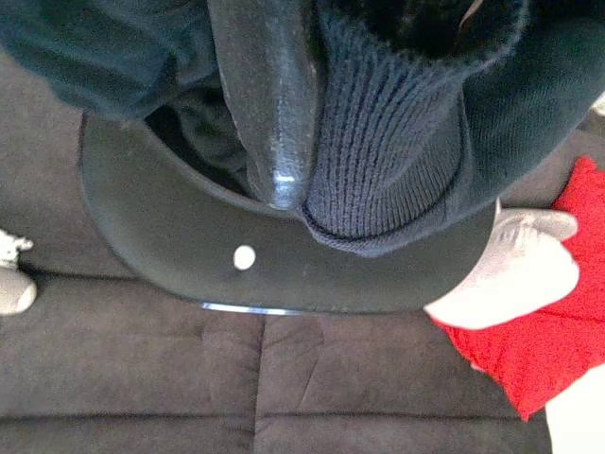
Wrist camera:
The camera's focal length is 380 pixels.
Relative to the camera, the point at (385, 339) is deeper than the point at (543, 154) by 84.9 cm.
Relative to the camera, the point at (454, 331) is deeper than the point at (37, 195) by 30.5 cm.
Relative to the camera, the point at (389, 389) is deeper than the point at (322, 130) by 86.8 cm.
